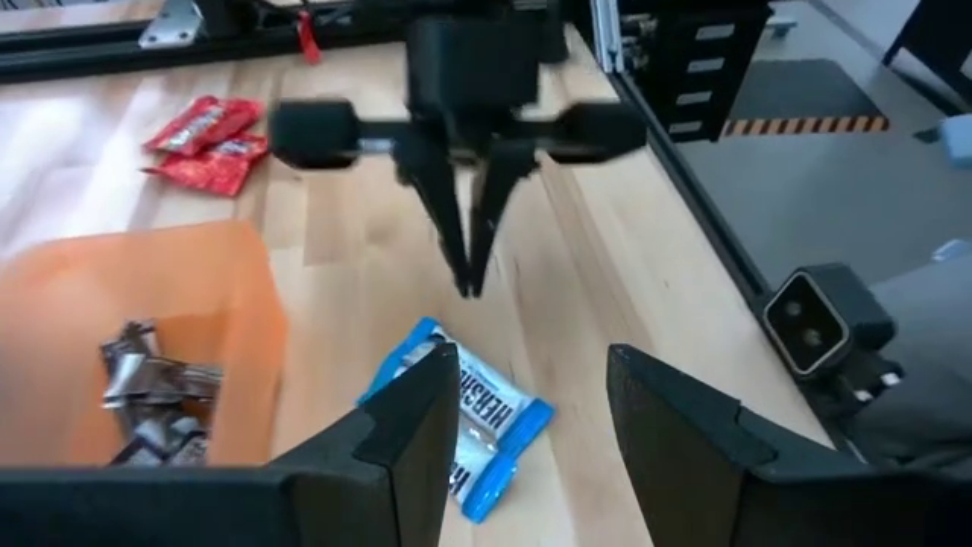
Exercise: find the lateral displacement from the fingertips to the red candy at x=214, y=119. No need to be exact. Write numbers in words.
left by two hundred forty-nine millimetres
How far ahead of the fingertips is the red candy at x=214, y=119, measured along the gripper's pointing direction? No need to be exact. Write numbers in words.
three hundred forty-five millimetres
